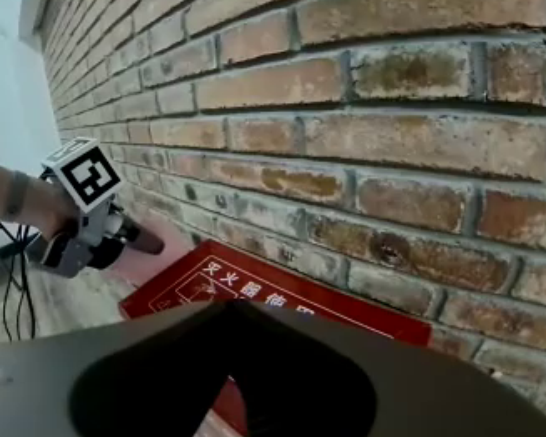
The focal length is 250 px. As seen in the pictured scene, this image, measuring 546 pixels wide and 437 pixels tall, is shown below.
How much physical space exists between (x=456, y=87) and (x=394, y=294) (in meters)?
0.232

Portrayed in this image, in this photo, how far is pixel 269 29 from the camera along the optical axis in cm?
23.8

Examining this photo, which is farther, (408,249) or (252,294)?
(252,294)

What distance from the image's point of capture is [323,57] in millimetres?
225

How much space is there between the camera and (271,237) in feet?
1.263

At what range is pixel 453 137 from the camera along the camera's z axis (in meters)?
0.194

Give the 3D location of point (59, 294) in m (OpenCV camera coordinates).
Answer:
(-1.077, 0.436, 1.020)

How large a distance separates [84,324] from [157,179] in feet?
2.795

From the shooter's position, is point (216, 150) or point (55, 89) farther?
point (55, 89)

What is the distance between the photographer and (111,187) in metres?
0.253

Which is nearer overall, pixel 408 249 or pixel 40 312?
pixel 408 249

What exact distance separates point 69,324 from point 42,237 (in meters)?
0.981

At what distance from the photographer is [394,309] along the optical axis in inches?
12.05

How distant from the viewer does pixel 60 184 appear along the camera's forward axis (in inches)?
8.89

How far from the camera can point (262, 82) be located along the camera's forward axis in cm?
27.7

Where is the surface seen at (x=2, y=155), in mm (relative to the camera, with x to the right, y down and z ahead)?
(-1681, -337, 1010)

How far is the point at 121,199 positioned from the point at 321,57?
800mm
